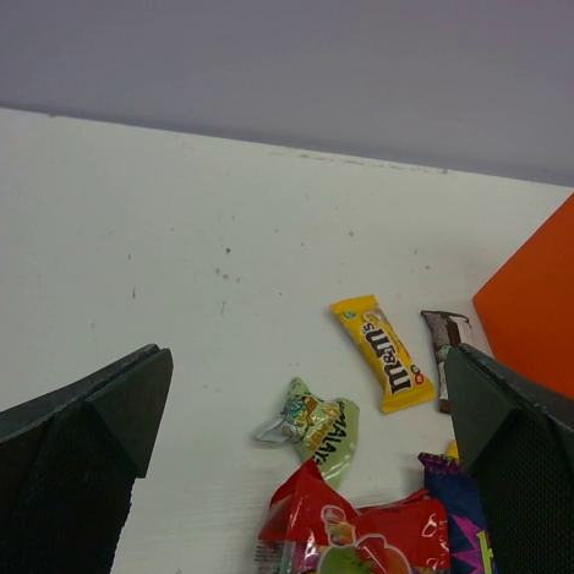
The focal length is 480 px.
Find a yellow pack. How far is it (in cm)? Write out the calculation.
Pixel: (406, 386)
Edge pixels: (357, 297), (411, 405)
Size in pixels = √((411 - 357)² + (405 - 297)²) = 121 px
Real size ≈ 13.4 cm
Distance = focal length × real size / size in pixels = 480 × 13.4 / 121 = 53.2 cm
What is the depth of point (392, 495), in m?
0.441
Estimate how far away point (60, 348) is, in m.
0.436
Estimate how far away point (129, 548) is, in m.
0.362
